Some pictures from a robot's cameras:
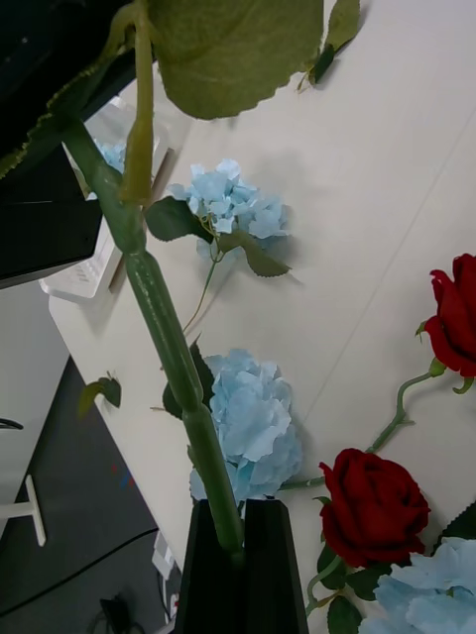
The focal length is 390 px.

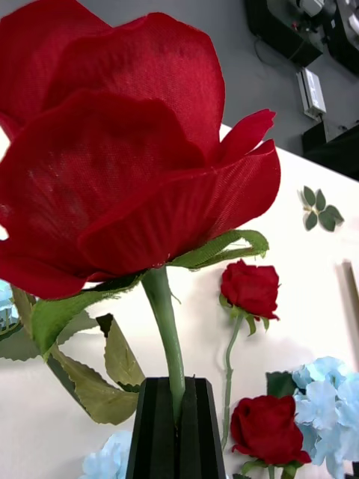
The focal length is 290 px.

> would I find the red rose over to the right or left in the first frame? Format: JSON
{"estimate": "right"}
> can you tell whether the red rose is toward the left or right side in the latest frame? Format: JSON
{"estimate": "right"}
